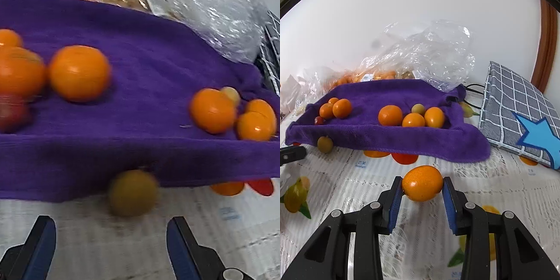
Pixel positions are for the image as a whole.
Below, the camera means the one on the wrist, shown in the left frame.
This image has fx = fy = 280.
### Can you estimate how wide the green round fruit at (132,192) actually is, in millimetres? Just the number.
28

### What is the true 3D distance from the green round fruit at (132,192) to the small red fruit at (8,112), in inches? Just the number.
3.3

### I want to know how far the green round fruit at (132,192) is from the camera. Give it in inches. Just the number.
5.5

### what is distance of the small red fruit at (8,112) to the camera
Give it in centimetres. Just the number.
15.0

